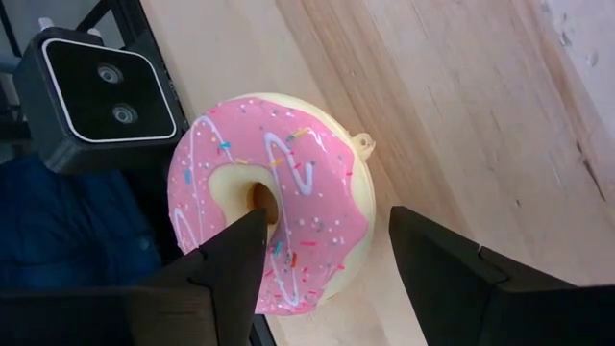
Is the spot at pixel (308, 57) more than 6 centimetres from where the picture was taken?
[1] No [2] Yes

[2] Yes

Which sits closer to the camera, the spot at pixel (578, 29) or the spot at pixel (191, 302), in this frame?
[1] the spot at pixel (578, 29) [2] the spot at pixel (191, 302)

[2] the spot at pixel (191, 302)

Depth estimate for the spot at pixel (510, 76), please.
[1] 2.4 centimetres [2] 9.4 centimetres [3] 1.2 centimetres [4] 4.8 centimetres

[2] 9.4 centimetres

